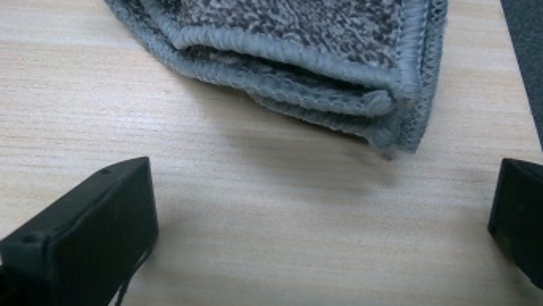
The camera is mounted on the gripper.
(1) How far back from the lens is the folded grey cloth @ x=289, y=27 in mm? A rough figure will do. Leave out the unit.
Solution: 84
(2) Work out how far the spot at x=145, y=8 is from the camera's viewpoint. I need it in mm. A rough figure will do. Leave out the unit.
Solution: 125
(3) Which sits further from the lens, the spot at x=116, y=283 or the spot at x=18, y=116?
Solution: spot at x=18, y=116
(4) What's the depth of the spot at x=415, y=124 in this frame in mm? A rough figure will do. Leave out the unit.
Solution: 89
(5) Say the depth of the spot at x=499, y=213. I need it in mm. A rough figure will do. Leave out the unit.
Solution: 84
